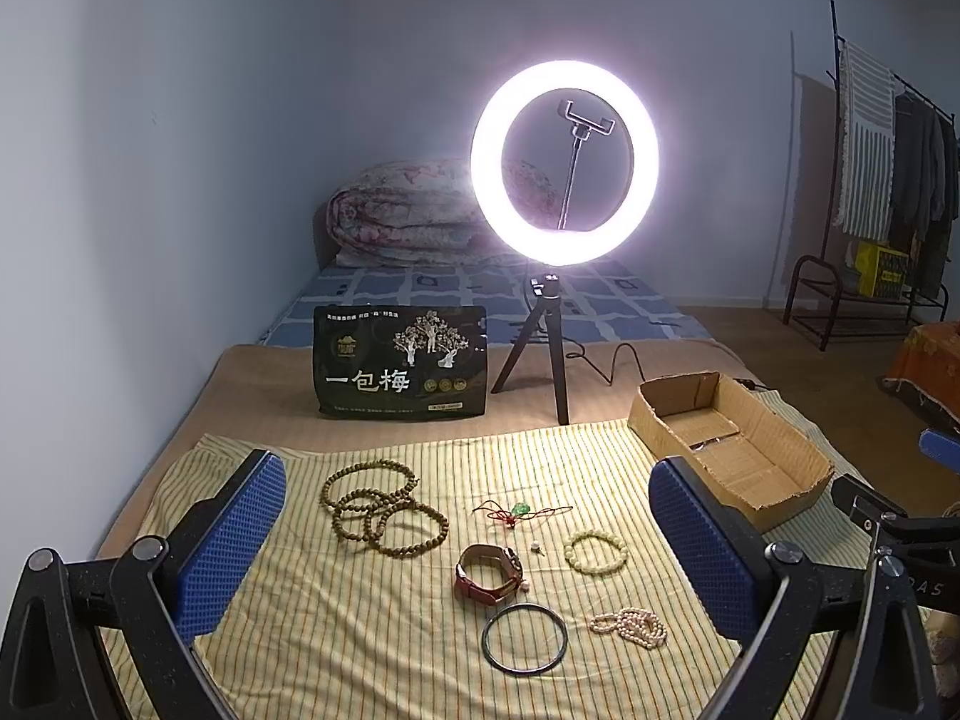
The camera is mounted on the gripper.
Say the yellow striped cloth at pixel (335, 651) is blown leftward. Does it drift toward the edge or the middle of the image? the edge
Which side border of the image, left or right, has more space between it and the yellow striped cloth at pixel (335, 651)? right
